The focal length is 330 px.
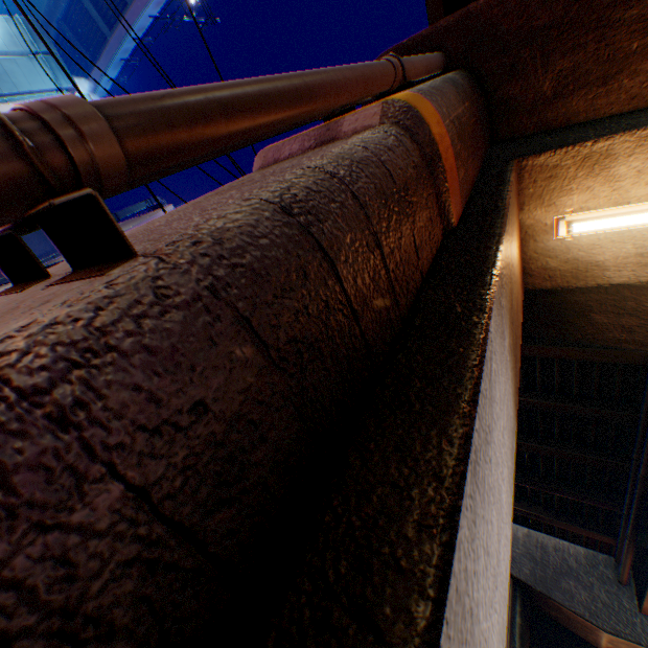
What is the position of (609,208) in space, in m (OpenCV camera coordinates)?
(2.71, -1.10, 3.20)

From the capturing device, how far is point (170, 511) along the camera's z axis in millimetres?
605

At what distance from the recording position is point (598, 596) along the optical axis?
959 cm

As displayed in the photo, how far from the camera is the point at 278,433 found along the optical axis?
85 centimetres

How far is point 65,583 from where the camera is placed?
1.56 ft

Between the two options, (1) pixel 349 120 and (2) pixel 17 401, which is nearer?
(2) pixel 17 401

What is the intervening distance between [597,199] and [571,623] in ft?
42.6

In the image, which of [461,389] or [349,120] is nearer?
[461,389]

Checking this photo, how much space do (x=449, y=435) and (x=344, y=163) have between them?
3.74ft

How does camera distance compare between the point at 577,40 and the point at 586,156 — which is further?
the point at 577,40

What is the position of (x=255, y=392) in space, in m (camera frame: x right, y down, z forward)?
(-0.16, 0.16, 0.79)

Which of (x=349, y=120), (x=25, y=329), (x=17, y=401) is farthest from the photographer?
(x=349, y=120)

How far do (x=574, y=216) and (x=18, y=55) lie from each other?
18.0 metres

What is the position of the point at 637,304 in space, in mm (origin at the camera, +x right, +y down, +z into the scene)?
(3919, -244, 4219)

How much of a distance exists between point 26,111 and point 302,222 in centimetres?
69

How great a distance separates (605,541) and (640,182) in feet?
41.7

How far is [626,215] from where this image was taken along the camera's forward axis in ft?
10.4

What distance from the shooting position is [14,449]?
1.56 feet

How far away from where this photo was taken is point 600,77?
3.32 metres

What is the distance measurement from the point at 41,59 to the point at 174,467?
721 inches

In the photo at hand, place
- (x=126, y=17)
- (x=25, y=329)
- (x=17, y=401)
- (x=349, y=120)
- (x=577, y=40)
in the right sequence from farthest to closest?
(x=126, y=17)
(x=577, y=40)
(x=349, y=120)
(x=25, y=329)
(x=17, y=401)

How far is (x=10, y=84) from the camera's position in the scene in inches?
451

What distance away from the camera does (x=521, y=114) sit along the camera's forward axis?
3874 mm
